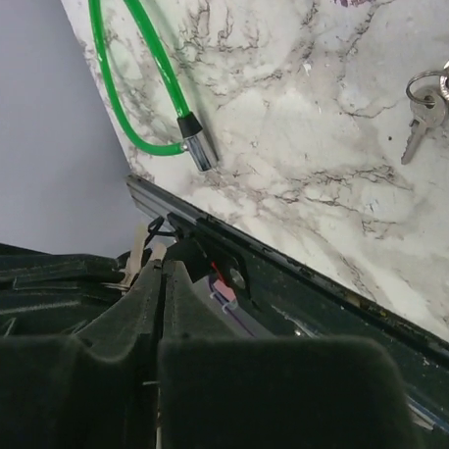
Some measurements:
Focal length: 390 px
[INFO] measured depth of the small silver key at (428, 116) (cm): 17.9
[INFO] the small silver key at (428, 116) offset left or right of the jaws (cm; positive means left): -12.2
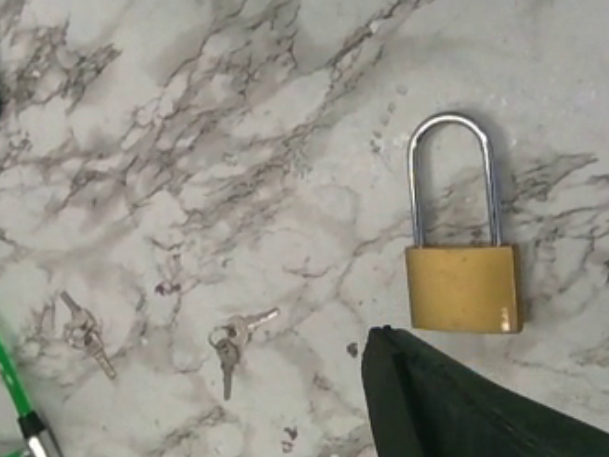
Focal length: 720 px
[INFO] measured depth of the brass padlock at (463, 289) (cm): 36.9
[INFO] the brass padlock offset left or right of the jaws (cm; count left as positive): -14.3
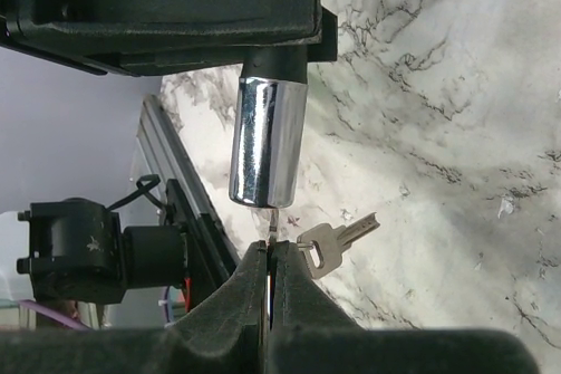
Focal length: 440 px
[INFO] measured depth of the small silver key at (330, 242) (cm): 15.7
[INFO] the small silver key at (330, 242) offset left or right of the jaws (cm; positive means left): -1.8
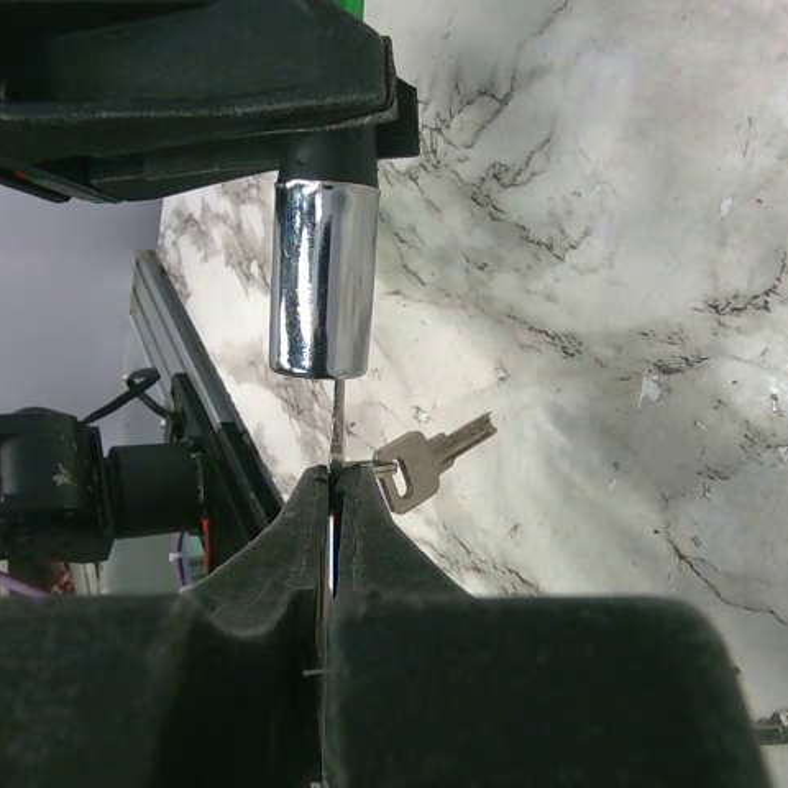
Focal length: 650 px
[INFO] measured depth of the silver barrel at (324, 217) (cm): 12.5
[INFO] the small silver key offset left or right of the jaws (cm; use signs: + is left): -1.8
